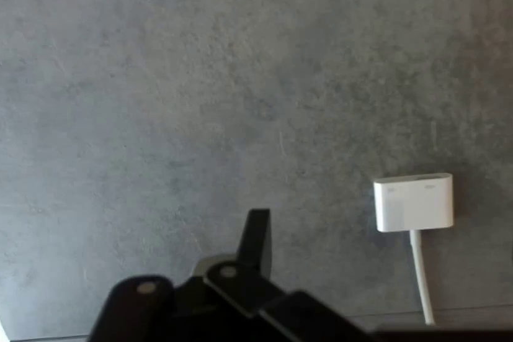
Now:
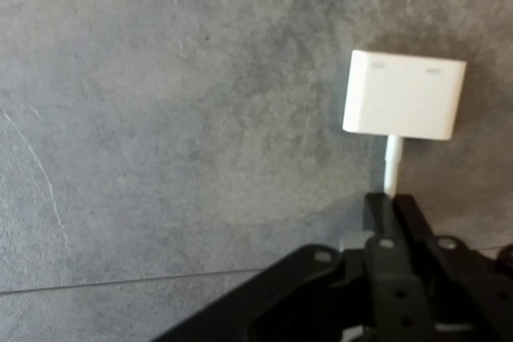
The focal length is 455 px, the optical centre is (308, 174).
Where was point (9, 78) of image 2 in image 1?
[187, 199]
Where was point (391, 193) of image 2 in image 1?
[429, 268]
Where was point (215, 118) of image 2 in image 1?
[309, 219]
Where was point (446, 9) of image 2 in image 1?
[461, 146]
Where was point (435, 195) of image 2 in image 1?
[464, 267]
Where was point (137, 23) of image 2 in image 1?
[261, 165]
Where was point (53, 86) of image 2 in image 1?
[211, 203]
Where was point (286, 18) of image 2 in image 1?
[353, 157]
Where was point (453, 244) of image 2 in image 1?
on the gripper
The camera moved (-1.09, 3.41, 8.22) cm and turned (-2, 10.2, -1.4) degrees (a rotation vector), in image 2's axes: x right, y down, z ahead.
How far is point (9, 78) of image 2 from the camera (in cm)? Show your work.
Same point in image 1: (187, 199)
Lens distortion: small
Corrected for the turn = (187, 199) rotated by (2, -10.2, 1.4) degrees = (95, 180)
Shift in y = 180 − 78 = 102 px
Pixels from centre = 180 − 174 = 6 px
Depth = (focal length × move down − pixels from centre × move ahead) ÷ shift = (455 × 3.41 − 6 × 8.22) ÷ 102 = (1551.55 − 49.32) ÷ 102 = 1502.23 ÷ 102 = 14.7 cm
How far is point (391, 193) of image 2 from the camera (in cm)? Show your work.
Same point in image 1: (429, 268)
Lens distortion: small
Corrected for the turn = (429, 268) rotated by (2, -10.2, 1.4) degrees = (343, 251)
Shift in y = 251 − 193 = 58 px
Pixels from centre = 251 − 174 = 77 px
Depth = (focal length × move down − pixels from centre × move ahead) ÷ shift = (455 × 3.41 − 77 × 8.22) ÷ 58 = (1551.55 − 632.94) ÷ 58 = 918.61 ÷ 58 = 15.8 cm
